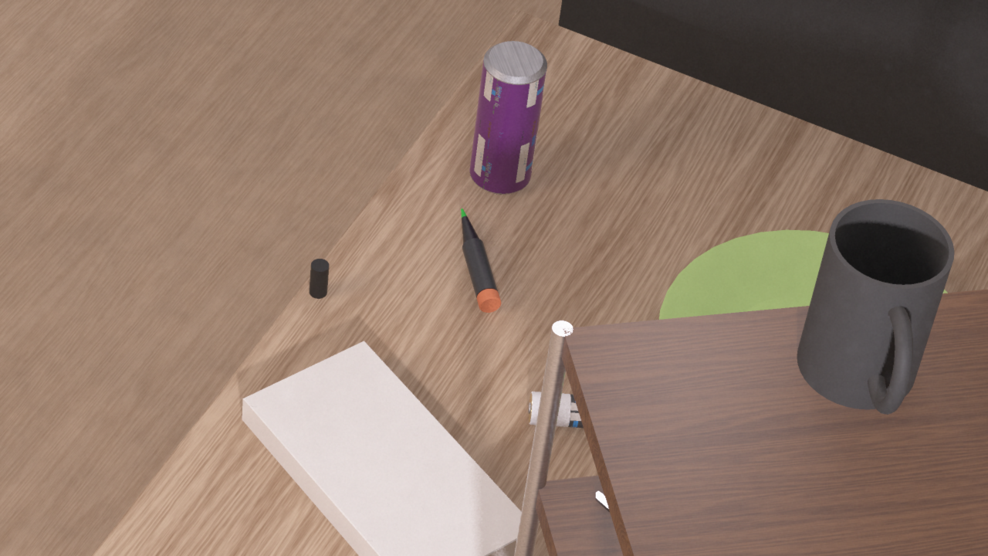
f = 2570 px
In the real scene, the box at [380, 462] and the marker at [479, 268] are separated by 0.23 m, point to point.
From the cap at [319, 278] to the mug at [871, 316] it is 0.74 m.
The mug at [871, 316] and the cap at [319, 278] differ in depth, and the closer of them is the mug.
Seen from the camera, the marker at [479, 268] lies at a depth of 2.11 m.
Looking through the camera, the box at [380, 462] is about 1.94 m away.
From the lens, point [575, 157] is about 2.24 m away.
